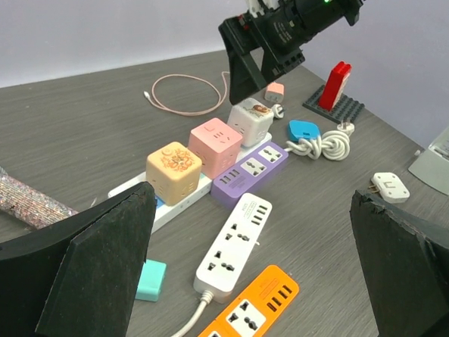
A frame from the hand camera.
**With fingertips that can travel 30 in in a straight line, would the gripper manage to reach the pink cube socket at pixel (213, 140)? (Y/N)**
Y

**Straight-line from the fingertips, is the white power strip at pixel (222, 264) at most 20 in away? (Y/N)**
Y

